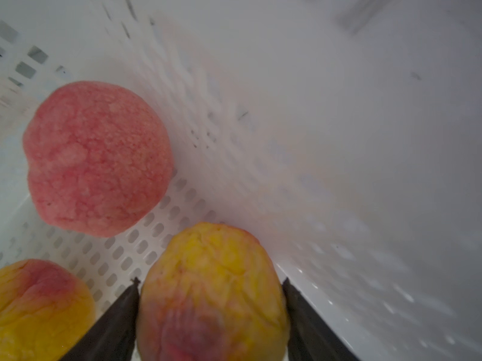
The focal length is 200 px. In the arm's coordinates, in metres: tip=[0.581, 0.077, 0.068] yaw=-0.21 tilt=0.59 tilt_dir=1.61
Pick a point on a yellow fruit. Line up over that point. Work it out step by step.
Yellow fruit: pixel (12, 312)
Going straight down, the gripper lands at: (212, 295)
Offset right in the image: about -0.099 m
Offset up in the image: about -0.011 m
Image right, in the arm's axes = (cos(yaw), sin(yaw)) = (cos(-0.21), sin(-0.21)) = (0.978, -0.208)
Image up, in the arm's axes = (-sin(yaw), cos(yaw)) = (0.208, 0.978)
Move = offset right * image right + offset up * image up = -0.099 * (0.978, -0.208) + (-0.011) * (0.208, 0.978) = (-0.099, 0.010) m
Goal = tip + move = (0.581, 0.077) + (-0.099, 0.010) = (0.482, 0.087) m
Length of the move = sqrt((-0.099)^2 + 0.010^2) = 0.100 m
Lined up to begin with (within 0.02 m)? 0.100 >= 0.02, so no
